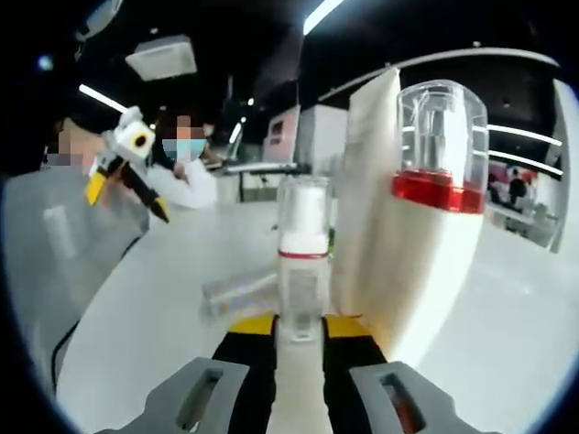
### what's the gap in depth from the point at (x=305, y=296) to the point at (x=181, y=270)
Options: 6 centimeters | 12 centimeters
12 centimeters

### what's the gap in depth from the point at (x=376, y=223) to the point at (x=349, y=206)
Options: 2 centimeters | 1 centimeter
2 centimeters

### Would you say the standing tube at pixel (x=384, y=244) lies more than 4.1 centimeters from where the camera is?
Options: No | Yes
Yes

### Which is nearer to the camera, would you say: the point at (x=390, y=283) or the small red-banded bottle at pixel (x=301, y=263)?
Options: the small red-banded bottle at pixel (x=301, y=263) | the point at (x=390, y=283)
the point at (x=390, y=283)

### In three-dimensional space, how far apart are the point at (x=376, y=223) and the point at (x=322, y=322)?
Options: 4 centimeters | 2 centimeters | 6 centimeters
6 centimeters

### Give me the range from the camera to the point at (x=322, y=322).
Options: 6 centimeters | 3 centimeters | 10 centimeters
10 centimeters

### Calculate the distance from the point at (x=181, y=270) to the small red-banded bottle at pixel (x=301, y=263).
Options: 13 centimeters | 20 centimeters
20 centimeters

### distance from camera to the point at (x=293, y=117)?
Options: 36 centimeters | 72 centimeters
72 centimeters

